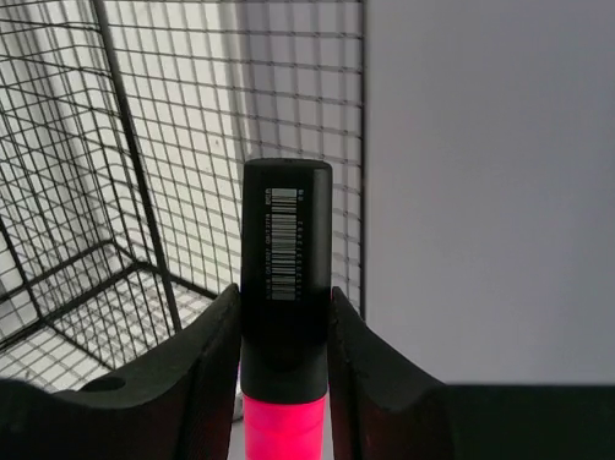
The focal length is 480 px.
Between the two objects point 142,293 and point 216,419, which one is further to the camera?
point 142,293

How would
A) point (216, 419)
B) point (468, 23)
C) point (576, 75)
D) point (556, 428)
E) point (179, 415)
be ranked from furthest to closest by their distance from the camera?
point (468, 23), point (576, 75), point (216, 419), point (179, 415), point (556, 428)

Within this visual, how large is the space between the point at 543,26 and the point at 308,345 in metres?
0.276

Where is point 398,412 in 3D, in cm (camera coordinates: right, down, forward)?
(0.8, 1.7, 4.4)

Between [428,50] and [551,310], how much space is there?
8.91 inches

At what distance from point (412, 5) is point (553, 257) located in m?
0.215

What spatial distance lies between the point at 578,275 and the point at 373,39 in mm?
238

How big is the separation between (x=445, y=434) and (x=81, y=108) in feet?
1.152

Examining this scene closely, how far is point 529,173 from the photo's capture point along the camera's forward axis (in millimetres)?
347

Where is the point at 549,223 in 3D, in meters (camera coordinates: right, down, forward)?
(0.179, -0.005, 0.355)

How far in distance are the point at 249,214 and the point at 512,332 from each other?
36.0cm

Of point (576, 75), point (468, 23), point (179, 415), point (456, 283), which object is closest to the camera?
point (179, 415)

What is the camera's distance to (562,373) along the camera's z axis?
404 mm

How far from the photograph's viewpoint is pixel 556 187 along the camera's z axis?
1.117ft

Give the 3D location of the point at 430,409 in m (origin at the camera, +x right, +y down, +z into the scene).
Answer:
(0.010, 0.015, 0.040)

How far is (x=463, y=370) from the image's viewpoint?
1.546 feet

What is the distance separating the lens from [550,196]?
13.60 inches

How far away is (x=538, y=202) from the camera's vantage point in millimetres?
353

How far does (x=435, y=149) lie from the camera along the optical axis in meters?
0.383

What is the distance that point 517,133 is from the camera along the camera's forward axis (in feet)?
1.116

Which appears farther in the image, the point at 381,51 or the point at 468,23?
the point at 381,51

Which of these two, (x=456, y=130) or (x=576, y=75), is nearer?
(x=576, y=75)

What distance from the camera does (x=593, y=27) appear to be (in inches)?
11.27
